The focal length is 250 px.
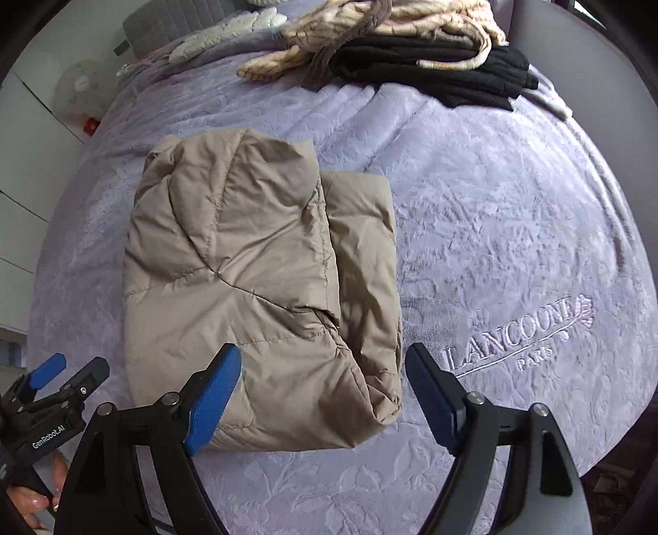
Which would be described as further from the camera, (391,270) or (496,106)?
(496,106)

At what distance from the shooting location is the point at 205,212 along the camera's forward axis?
0.603 feet

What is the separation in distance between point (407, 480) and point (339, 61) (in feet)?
2.105

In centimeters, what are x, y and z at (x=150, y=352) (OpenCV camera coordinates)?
(-13.9, 5.9, 16.0)

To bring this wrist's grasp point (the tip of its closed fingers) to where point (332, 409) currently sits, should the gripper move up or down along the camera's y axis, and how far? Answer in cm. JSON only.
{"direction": "down", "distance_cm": 4.1}

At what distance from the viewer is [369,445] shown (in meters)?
0.206

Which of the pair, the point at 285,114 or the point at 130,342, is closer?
the point at 130,342

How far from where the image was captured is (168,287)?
0.188 meters

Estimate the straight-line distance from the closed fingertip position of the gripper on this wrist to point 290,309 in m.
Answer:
0.049

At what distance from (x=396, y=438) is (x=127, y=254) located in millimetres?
328

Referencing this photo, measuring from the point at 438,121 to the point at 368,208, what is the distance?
0.270 m

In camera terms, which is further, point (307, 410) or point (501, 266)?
point (501, 266)

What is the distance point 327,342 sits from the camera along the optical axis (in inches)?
6.55

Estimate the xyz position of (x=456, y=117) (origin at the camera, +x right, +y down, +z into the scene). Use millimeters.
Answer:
(223, -275, 326)

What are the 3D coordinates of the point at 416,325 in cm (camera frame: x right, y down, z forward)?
(9.1, 4.7, 24.1)

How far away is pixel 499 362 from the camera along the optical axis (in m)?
0.211

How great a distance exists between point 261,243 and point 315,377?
0.340ft

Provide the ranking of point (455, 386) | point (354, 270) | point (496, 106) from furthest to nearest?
point (496, 106) → point (354, 270) → point (455, 386)

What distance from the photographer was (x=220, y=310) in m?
0.170

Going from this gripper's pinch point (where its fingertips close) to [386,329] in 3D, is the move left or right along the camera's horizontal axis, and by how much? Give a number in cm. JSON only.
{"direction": "right", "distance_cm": 4.4}

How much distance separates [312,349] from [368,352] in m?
0.040

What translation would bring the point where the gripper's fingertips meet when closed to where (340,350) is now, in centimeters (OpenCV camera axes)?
(0.9, 1.2, 3.7)

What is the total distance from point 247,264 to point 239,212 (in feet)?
0.145

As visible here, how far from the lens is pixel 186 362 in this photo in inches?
6.05

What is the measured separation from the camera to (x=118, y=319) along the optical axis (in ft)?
0.969

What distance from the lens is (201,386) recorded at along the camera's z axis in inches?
3.28

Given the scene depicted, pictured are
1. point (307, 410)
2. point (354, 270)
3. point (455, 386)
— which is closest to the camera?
point (455, 386)
